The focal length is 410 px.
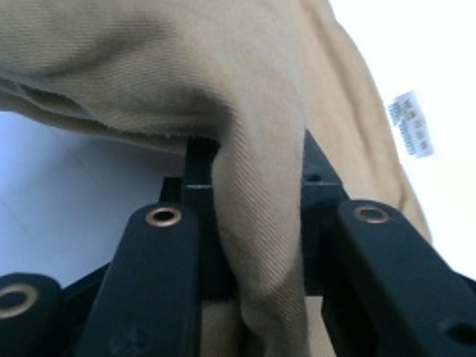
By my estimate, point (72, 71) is 3.0 inches from the camera.
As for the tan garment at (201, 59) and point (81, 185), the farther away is point (81, 185).
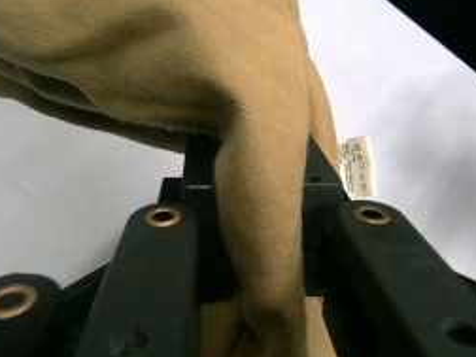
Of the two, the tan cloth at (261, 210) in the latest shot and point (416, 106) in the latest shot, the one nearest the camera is the tan cloth at (261, 210) in the latest shot.
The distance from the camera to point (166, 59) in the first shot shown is 3.0 inches.
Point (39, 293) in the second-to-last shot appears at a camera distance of 2.4 inches.
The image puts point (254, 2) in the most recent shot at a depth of 3.7 inches.
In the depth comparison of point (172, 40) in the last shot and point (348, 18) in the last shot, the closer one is point (172, 40) in the last shot.
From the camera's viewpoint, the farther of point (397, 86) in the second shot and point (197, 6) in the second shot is point (397, 86) in the second shot.
